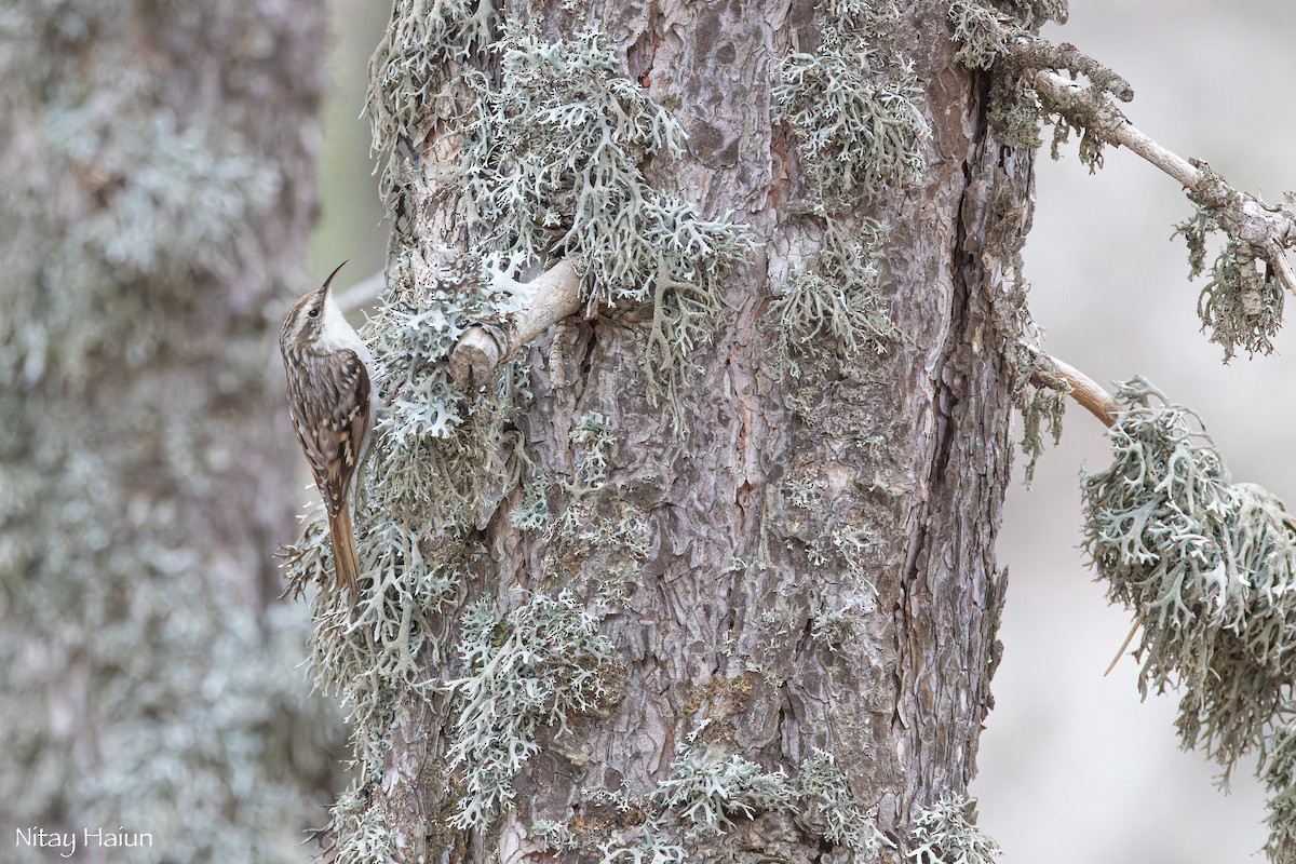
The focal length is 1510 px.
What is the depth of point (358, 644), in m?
0.537
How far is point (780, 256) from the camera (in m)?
0.505
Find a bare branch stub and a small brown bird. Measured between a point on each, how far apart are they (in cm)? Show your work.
Bare branch stub: at (521, 329), depth ≈ 47.6 cm
Small brown bird: at (331, 413), depth ≈ 59.5 cm
Difference in the image plane ≈ 8.9 cm
Depth difference = 59.5 − 47.6 = 11.9 cm
Total distance = √(difference in the image plane² + depth difference²) = √(8.9² + 11.9²) = 14.9 cm
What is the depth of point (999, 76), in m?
0.517
